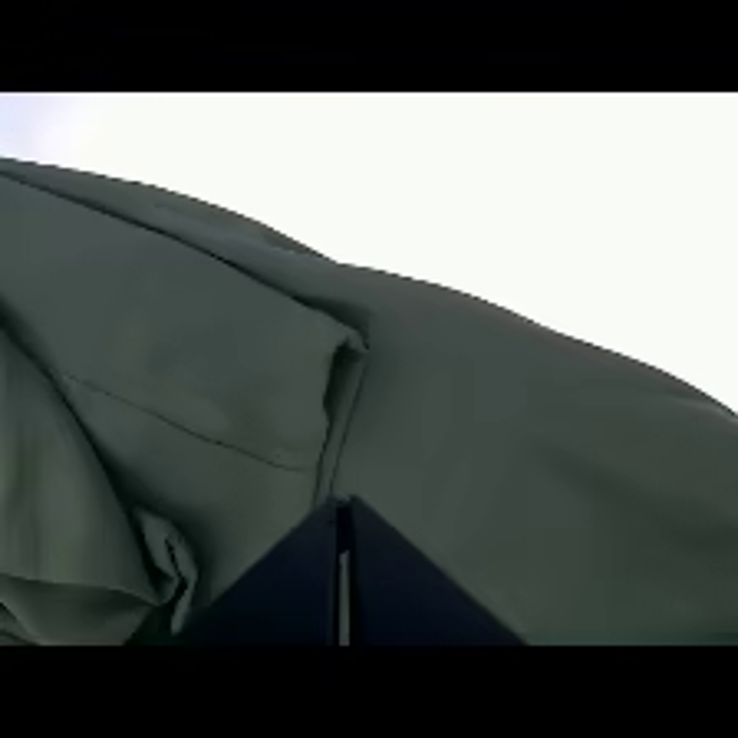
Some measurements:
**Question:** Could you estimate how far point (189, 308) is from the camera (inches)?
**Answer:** 15.4 inches

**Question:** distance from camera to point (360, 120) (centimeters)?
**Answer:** 36.8 centimeters

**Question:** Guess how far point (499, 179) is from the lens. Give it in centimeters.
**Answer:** 35.4 centimeters

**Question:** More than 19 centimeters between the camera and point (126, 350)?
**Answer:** yes

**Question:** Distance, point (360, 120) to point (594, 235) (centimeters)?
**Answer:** 12.4 centimeters

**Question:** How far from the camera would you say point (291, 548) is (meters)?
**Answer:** 0.137 meters

